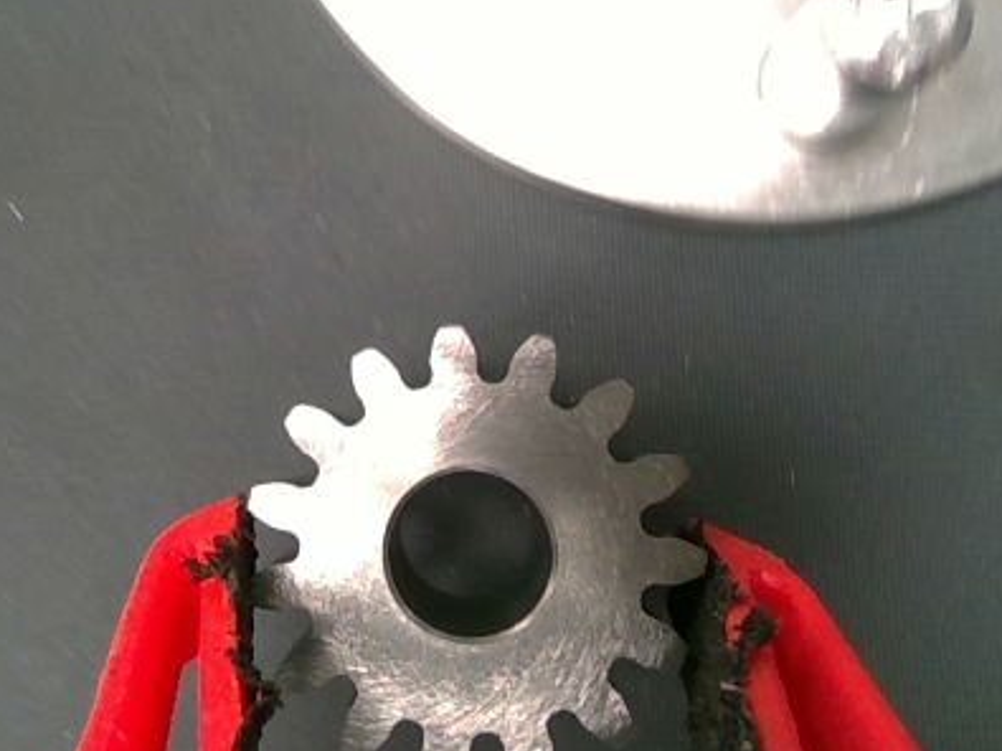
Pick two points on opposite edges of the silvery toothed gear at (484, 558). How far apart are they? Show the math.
Real size ≈ 3.3 cm
Edge pixels: (279, 606), (640, 523)
Apparent size = sqrt((640 - 279)^2 + (606 - 523)^2) = 370 px
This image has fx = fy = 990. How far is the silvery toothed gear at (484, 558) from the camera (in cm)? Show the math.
Depth = focal length * real size / apparent size = 990 * 3.3 / 370 = 8.8 cm
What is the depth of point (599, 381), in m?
0.124
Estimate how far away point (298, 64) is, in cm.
13.2
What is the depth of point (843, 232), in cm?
12.4
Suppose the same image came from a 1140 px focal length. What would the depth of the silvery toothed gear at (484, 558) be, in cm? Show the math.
Depth = focal length * real size / apparent size = 1140 * 3.3 / 370 = 10.2 cm
